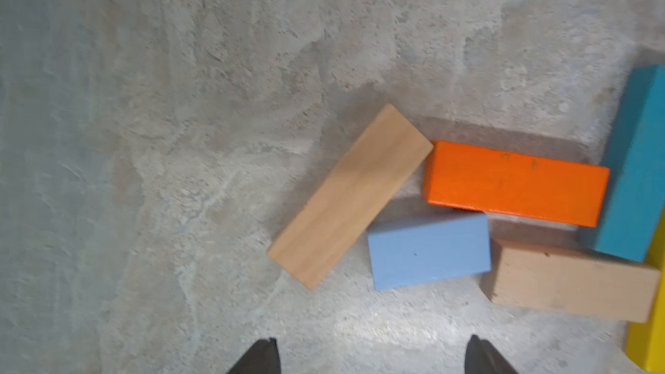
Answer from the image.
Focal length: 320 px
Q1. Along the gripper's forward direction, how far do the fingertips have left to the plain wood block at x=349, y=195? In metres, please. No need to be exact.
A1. Around 0.06m forward.

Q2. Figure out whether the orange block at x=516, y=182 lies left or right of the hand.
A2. I'd say right.

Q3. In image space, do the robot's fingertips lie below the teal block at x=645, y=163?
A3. Yep.

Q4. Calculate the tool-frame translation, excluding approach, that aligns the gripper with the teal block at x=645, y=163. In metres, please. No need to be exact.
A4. Move the gripper 0.13m to the right and 0.02m up.

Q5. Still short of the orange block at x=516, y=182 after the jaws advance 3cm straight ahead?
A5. yep

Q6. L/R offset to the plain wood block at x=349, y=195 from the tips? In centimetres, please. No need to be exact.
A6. Something like 1cm to the left.

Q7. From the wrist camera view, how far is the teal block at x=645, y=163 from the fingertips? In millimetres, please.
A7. Looks like 157mm.

